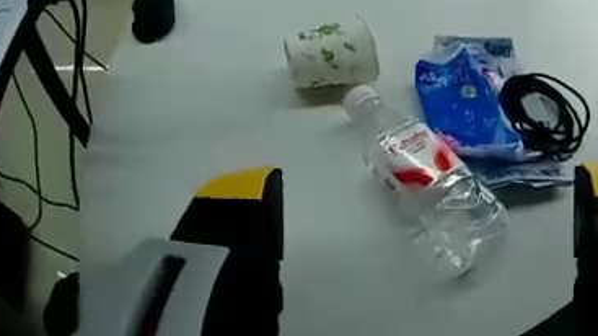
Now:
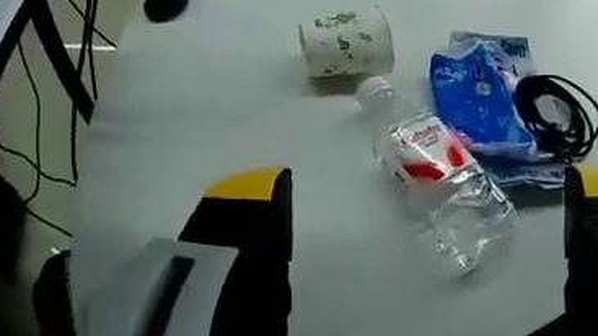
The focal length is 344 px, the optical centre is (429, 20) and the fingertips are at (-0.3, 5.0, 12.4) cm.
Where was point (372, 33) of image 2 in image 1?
[355, 43]
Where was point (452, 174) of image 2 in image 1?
[440, 178]
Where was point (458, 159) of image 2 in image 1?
[446, 163]
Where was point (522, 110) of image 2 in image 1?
[508, 110]
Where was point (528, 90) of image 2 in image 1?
[514, 90]
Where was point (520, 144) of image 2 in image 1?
[507, 145]
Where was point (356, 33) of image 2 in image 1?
[339, 43]
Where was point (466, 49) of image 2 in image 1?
[450, 53]
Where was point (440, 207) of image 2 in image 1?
[432, 211]
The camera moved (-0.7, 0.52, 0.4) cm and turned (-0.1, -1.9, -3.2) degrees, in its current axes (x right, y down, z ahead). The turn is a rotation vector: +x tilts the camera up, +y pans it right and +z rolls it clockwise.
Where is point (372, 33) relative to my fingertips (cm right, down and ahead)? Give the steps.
Same point in image 1: (355, 43)
Lens distortion: small
With the camera's turn undone = (355, 43) rotated by (0.1, 1.9, 3.2) degrees = (366, 38)
Shift in x = 366 - 372 = -6 px, too small to triangulate
Depth by eye ≈ 31.4 cm
Right of the camera = (x - centre x) × depth / focal length = (372 - 429) × 31.4 / 344 = -5.2 cm
Down from the camera = (y - centre y) × depth / focal length = (33 - 20) × 31.4 / 344 = 1.2 cm
Offset = (right, down, depth) - fingertips = (-5.2, 1.2, 31.4) - (-0.3, 5.0, 12.4) = (-4.9, -3.8, 19.0) cm
Would the fingertips close on that exact spot? no
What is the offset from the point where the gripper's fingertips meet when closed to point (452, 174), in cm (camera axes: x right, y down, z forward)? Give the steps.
Same point in image 1: (440, 178)
Lens distortion: too large to triangulate
Depth by eye ≈ 22.0 cm
Right of the camera ≈ 1.6 cm
Down from the camera ≈ 10.6 cm
Offset = (right, down, depth) - fingertips = (1.6, 10.6, 22.0) - (-0.3, 5.0, 12.4) = (1.9, 5.6, 9.6) cm
Would the fingertips close on that exact spot? no
